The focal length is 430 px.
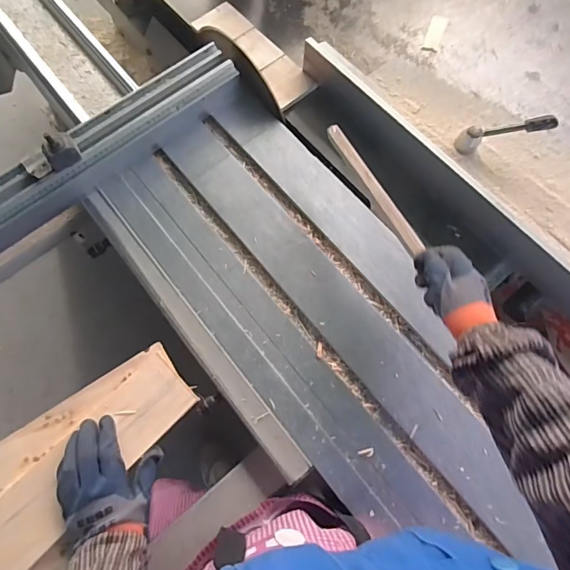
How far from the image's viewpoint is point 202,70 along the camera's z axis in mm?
693

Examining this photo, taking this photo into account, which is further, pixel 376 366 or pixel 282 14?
pixel 282 14

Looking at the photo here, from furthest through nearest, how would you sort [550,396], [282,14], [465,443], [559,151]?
[282,14]
[559,151]
[465,443]
[550,396]

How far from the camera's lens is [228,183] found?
27.48 inches

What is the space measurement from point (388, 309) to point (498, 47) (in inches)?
21.72

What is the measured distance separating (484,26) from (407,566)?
887 mm

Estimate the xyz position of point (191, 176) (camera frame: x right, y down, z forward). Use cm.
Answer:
(-15.9, -18.5, 70.5)

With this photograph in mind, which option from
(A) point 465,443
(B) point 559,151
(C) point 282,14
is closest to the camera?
(A) point 465,443

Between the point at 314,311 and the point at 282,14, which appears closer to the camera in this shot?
the point at 314,311

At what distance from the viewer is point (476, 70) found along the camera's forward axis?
2.553 feet

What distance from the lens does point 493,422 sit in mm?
474

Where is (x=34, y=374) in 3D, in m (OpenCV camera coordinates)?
(-0.811, 0.283, 1.376)

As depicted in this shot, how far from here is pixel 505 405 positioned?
0.454 metres

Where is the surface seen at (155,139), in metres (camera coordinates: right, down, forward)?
(-0.228, -0.256, 0.719)

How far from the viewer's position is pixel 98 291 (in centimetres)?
147.5

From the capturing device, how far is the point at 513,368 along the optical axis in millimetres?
447

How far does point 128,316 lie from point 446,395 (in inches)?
47.12

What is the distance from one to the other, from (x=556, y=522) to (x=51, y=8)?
4.125 feet

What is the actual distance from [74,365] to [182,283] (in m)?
1.052

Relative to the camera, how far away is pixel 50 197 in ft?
2.107

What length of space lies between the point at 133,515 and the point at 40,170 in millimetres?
494

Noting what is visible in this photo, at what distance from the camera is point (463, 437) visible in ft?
2.011

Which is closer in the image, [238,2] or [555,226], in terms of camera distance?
[555,226]
